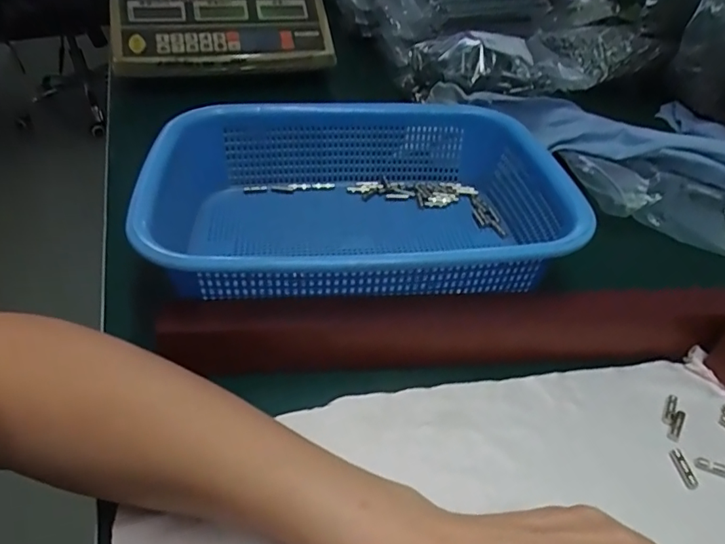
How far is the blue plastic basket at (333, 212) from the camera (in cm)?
37.9
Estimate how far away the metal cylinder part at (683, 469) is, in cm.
26.9
